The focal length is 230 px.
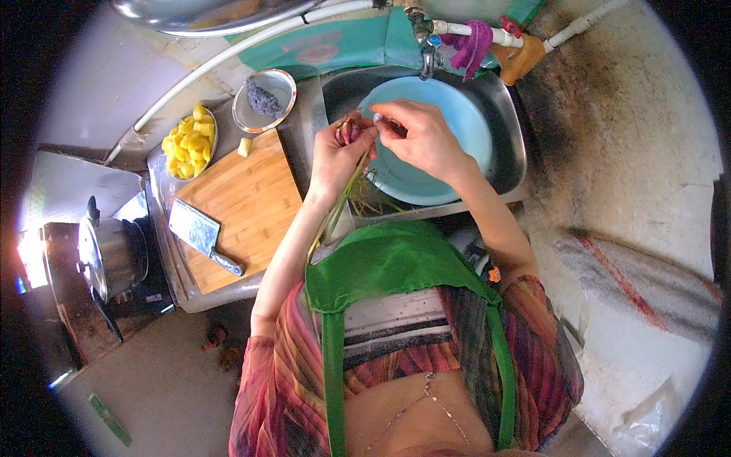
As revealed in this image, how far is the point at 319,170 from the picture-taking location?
0.869ft

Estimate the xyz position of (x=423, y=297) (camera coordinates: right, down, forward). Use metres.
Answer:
(0.046, 0.061, 0.212)

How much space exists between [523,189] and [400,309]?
48.9 cm

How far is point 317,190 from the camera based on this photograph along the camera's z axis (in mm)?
268

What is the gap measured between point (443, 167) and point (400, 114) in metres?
0.077

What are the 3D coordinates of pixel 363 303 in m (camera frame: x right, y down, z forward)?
(-0.011, 0.068, 0.216)

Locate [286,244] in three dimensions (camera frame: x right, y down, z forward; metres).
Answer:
(-0.116, 0.016, 0.291)

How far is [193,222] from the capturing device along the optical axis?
45.7 cm

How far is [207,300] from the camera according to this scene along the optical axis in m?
0.531

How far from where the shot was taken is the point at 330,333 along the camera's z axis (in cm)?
19.3

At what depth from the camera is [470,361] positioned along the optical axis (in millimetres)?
169

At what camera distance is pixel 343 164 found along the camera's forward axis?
25.9cm

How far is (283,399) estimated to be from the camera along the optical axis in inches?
6.24

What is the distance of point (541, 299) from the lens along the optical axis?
0.772ft
